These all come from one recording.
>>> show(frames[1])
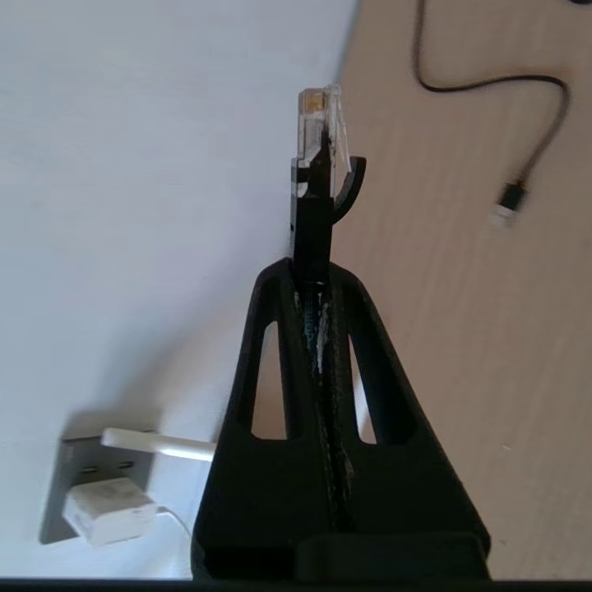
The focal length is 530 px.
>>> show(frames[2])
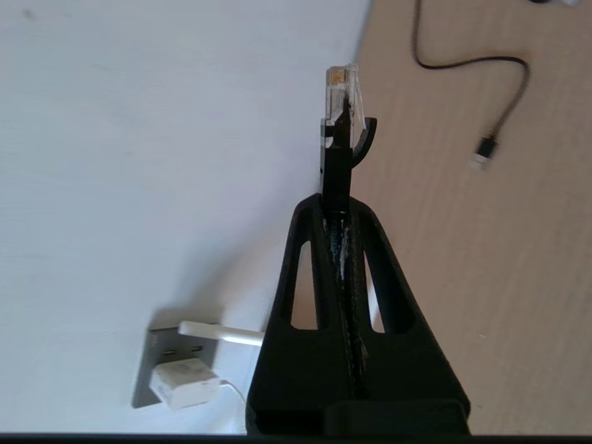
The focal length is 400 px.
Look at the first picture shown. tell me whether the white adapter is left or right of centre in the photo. left
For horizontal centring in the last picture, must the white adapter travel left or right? right
